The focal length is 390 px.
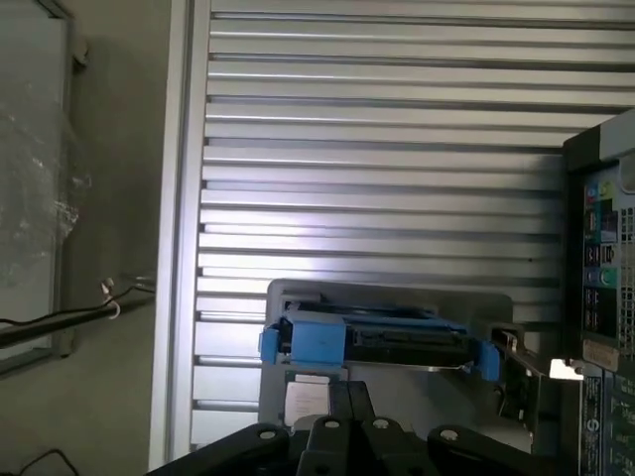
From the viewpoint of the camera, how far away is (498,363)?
18.4 centimetres

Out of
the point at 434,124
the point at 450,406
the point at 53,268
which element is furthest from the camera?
the point at 53,268

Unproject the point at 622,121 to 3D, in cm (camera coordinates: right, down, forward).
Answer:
(21.6, -8.6, 27.2)

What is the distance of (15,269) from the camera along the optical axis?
1.040 metres

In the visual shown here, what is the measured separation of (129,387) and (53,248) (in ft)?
1.568

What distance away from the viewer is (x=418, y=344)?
19.2 centimetres

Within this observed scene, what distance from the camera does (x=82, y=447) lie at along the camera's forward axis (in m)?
1.200

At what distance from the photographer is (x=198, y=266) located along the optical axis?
0.353 metres

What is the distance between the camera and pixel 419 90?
35.5 cm

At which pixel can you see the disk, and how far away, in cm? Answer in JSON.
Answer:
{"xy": [376, 337], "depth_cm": 19.3}

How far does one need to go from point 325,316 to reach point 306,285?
0.445ft

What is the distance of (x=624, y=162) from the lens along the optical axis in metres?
0.282

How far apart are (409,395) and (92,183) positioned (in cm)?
123.0

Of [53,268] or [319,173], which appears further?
[53,268]

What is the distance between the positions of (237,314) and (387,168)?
18.9 centimetres

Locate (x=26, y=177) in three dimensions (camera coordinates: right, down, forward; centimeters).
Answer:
(-76.9, -17.4, 102.2)

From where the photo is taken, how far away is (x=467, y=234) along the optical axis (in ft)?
1.143

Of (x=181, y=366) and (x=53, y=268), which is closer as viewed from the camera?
(x=181, y=366)
